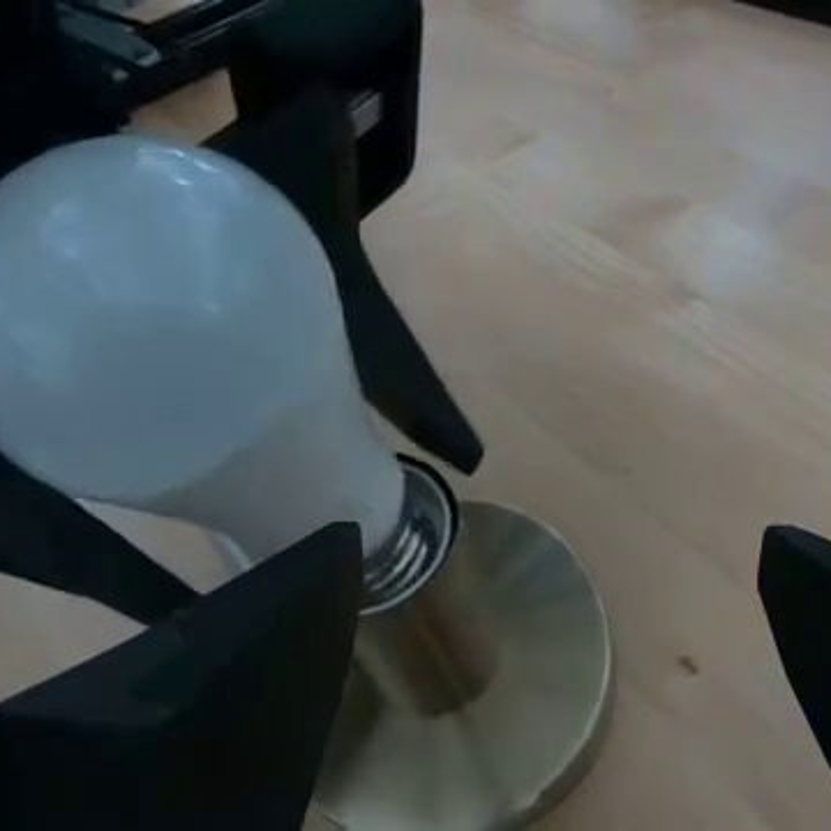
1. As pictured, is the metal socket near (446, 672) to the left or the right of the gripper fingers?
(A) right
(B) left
B
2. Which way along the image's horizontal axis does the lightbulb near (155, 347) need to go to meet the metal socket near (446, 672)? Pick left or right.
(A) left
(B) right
B
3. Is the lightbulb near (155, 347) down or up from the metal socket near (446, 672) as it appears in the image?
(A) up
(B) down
A
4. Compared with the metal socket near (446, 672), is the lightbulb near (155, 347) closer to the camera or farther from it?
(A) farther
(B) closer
B
